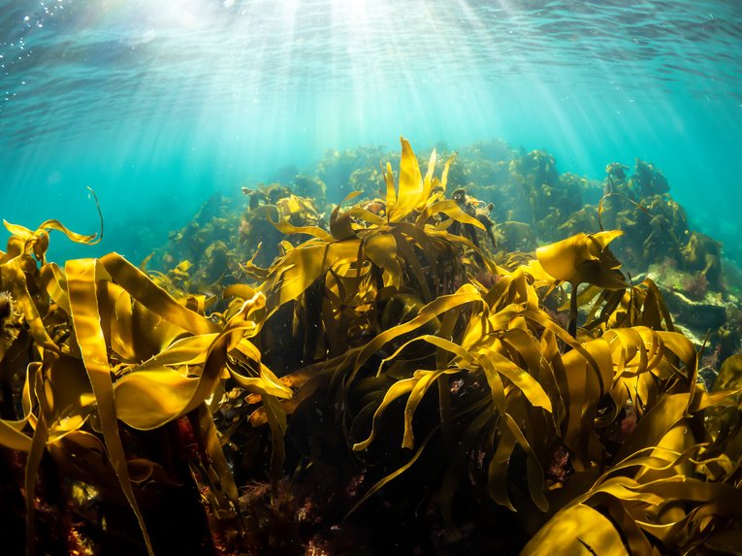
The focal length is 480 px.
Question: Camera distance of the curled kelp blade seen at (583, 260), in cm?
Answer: 147.0 centimeters

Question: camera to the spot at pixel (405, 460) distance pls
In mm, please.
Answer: 1387 millimeters

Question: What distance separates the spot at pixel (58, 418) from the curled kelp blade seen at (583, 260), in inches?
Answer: 58.0 inches

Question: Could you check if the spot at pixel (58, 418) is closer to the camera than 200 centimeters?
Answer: Yes

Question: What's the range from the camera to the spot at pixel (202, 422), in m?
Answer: 1.196 meters

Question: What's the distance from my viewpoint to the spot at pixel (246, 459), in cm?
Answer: 141.0 centimeters

